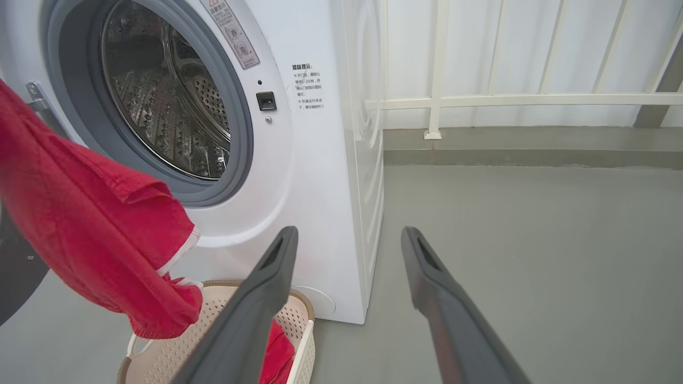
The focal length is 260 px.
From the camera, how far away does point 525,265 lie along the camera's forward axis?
59.9 centimetres

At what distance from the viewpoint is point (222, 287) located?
500 mm

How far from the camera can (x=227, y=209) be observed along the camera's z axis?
436 mm

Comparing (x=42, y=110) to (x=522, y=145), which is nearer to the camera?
(x=42, y=110)

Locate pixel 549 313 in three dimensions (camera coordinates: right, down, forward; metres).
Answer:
(0.411, 0.233, 0.497)

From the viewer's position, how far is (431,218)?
78.7 cm

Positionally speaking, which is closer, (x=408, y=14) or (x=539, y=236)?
(x=539, y=236)

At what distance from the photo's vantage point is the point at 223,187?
407mm

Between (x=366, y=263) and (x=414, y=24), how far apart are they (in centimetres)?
90.4

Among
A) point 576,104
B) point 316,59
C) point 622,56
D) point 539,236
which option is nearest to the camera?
point 316,59

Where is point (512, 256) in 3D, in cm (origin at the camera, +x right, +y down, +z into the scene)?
(42.0, 15.3, 62.6)

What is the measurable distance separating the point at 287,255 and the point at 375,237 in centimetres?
55.5

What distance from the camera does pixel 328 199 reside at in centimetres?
35.2

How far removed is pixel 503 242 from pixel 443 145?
0.497 metres

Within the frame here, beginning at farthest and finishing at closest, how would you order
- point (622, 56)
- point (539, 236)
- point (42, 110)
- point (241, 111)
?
point (622, 56), point (539, 236), point (42, 110), point (241, 111)

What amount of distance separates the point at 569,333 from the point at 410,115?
893 mm

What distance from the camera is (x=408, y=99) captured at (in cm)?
106.3

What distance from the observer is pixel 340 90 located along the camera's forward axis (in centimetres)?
27.9

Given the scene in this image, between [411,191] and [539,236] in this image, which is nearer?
[539,236]

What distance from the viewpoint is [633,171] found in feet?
2.778

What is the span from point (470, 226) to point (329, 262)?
500 millimetres

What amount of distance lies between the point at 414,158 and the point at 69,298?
119.4 cm

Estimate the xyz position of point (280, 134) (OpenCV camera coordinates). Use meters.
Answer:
(-0.073, -0.075, 0.333)
